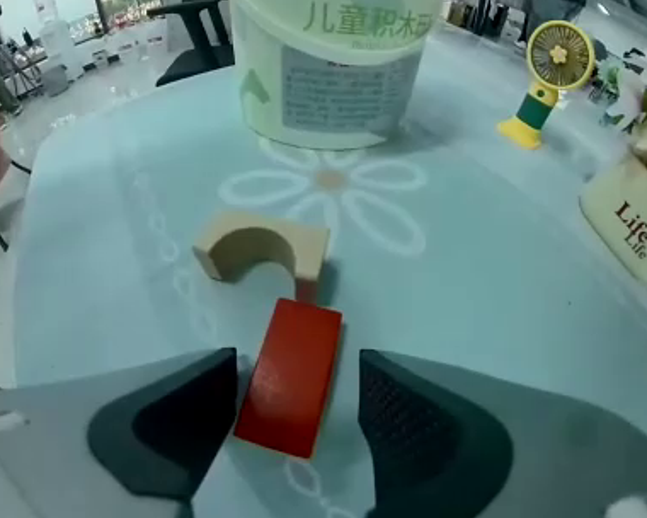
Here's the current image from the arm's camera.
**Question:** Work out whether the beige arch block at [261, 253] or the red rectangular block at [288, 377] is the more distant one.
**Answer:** the beige arch block

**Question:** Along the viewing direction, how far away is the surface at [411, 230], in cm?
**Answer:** approx. 16.5 cm

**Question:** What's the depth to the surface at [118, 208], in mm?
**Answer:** approx. 152 mm

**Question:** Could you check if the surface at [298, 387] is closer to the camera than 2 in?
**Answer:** no

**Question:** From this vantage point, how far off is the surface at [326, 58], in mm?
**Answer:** approx. 137 mm

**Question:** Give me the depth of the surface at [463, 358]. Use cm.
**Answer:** approx. 12.2 cm

